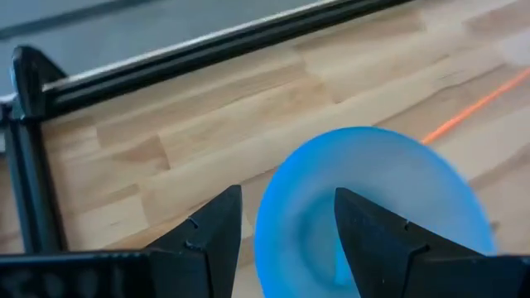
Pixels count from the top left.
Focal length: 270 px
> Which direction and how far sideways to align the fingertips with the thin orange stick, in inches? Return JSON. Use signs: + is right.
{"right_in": 11.2}
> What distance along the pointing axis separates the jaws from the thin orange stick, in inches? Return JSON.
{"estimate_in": 9.0}
